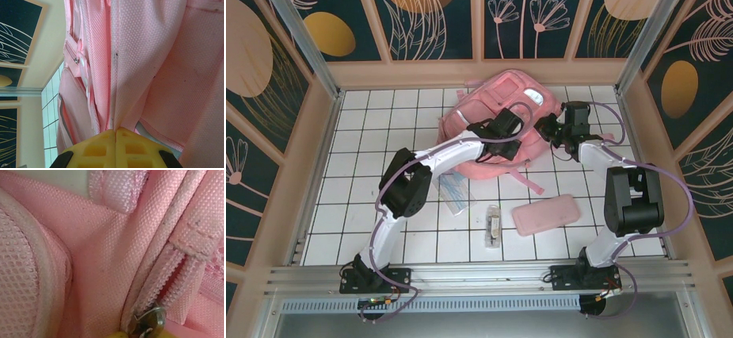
Of the point at [63, 321] and the point at [187, 209], the more remote from the camera is the point at [63, 321].
The z-distance from the camera to the pink zipper at [168, 279] is 88 mm.
The camera sees the point at [61, 290] at a depth of 96 mm.
The photo places the point at [98, 213] at a depth of 91 mm.
The range from the camera to the point at [148, 300] is 89 mm.
Taking depth into account, the pink zipper at [168, 279] and the point at [63, 321] are 41 mm apart.
